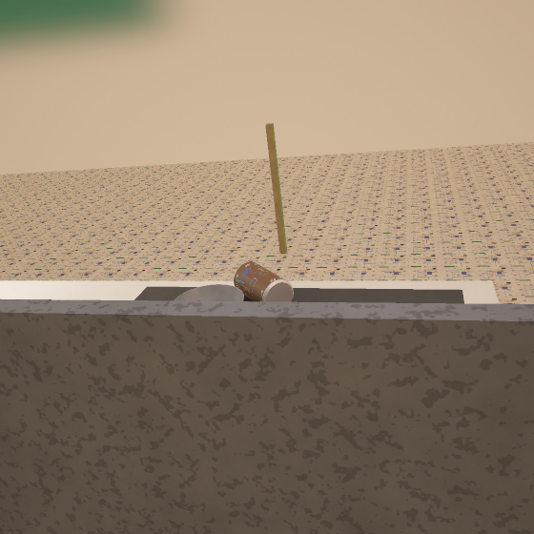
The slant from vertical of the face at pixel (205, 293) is 8 degrees.
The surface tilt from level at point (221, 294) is 82 degrees.
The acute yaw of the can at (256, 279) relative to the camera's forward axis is 28 degrees.
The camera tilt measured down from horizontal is 24 degrees.
